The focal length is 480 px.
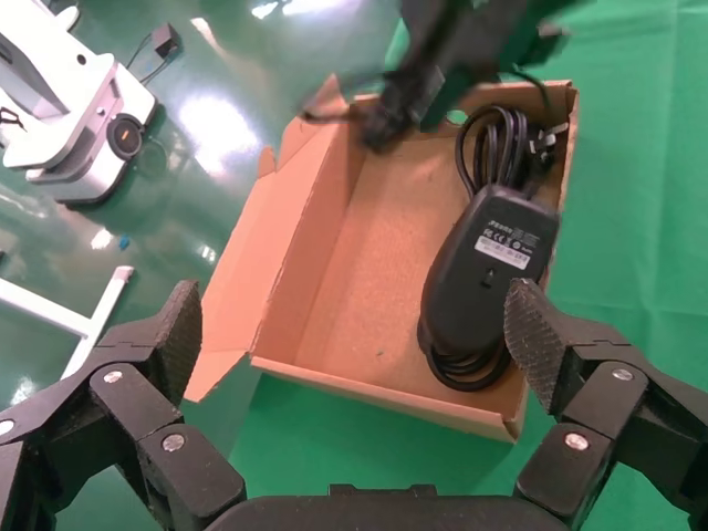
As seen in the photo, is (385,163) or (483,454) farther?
(385,163)

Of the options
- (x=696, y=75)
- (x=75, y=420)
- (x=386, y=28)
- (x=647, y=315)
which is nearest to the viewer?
(x=75, y=420)

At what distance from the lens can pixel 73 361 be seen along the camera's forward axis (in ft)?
5.62

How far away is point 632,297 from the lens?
0.32 metres

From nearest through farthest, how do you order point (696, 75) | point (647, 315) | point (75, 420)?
point (75, 420), point (647, 315), point (696, 75)

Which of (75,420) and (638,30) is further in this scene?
(638,30)

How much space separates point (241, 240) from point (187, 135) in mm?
1790

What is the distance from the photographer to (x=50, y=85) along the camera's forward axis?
1.84 metres

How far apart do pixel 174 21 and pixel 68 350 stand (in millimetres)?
2012

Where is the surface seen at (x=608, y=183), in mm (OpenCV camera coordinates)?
(183, -59, 358)

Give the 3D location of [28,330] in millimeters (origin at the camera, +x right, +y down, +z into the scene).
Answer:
(-1368, 272, 1919)

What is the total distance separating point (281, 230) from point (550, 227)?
0.23m

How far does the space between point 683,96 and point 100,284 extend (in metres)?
1.98

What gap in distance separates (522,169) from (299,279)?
190 millimetres

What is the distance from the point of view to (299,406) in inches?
15.22

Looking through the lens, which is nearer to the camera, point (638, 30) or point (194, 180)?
point (638, 30)

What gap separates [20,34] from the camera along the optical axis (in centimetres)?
172.9

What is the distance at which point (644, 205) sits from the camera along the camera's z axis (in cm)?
34.0

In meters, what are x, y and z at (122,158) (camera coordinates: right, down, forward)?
(-1.046, -0.481, 2.104)

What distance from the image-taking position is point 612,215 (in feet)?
1.14

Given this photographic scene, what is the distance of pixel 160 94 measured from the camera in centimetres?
240.5

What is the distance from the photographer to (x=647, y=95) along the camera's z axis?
0.38 m

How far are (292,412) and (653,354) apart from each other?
0.26 m
